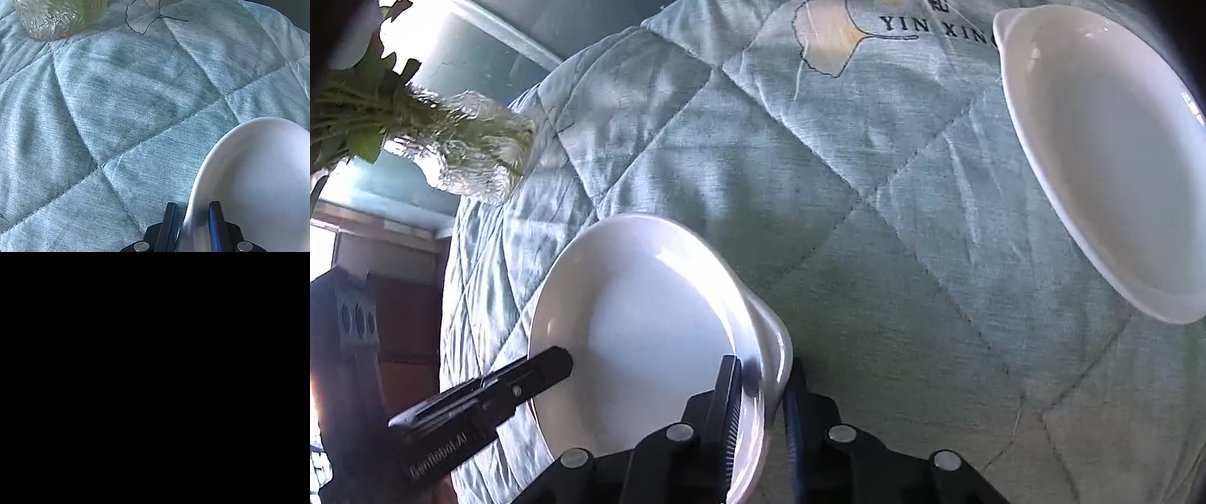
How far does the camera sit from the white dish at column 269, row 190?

117 mm

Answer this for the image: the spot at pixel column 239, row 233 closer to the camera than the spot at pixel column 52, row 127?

yes

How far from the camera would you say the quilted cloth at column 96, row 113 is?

127 mm

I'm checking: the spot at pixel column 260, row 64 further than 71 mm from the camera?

yes

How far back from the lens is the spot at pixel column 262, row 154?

125 mm

